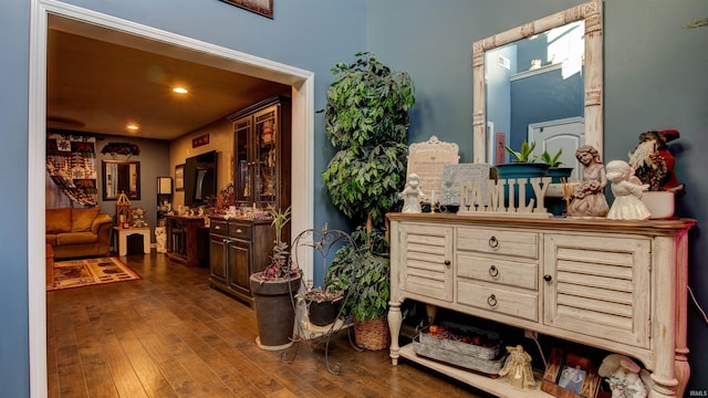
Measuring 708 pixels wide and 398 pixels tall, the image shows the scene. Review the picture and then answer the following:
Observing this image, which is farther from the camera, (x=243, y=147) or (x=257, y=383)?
(x=243, y=147)

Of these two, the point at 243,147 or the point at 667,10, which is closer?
the point at 667,10

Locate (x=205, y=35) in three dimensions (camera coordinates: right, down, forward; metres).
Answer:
(-0.96, -1.05, 2.26)

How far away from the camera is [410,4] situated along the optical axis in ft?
9.03

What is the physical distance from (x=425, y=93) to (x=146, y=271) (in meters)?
4.86

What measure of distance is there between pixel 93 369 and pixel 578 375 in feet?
9.32

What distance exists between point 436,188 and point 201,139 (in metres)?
5.49

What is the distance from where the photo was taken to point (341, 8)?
2.97m

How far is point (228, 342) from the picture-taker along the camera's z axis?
270cm

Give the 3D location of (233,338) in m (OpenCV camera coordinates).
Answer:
(-0.95, 1.10, 2.76)

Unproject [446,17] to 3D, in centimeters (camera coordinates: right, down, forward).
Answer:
(67, -131, 253)

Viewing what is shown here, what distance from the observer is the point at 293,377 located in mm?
2158

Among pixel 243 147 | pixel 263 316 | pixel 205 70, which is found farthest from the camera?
pixel 243 147

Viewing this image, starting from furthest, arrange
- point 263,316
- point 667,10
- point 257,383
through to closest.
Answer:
point 263,316, point 257,383, point 667,10

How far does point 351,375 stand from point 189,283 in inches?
124

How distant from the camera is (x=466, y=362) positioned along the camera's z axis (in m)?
1.97

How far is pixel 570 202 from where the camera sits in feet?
5.97

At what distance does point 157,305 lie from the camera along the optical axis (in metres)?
3.60

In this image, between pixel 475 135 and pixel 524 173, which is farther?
pixel 475 135

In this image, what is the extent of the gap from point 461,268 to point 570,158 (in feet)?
2.81

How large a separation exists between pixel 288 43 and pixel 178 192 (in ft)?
19.8

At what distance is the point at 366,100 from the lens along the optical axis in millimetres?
2459

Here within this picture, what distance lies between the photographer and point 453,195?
217cm
